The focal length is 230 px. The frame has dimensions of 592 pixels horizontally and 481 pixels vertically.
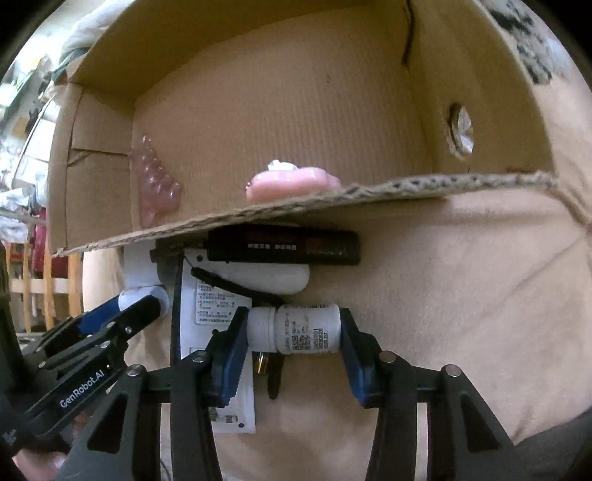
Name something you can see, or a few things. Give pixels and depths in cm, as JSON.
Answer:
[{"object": "printed barcode label", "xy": [300, 329], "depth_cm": 10.3}]

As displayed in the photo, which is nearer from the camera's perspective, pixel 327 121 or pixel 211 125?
pixel 327 121

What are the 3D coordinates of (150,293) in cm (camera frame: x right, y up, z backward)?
(-10.8, -2.8, -14.4)

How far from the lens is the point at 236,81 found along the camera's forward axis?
13.9 centimetres

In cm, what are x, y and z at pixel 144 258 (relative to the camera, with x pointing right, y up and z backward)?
(-11.6, -0.1, -14.9)

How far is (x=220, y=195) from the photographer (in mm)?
155

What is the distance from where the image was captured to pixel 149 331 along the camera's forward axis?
16.9 cm

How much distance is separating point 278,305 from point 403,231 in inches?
3.22

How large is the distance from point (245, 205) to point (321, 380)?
0.123 m

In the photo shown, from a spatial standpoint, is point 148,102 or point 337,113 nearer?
point 337,113

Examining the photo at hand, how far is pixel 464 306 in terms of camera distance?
98 millimetres

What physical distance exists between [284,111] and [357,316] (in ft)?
0.454

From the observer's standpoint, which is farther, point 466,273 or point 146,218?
point 146,218

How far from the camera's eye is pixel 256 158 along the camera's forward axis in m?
0.143

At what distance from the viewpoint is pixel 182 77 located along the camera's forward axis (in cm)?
15.3

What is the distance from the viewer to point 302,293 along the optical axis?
0.129 metres

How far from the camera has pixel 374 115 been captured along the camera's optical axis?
0.116m

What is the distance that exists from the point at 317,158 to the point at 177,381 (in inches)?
5.31
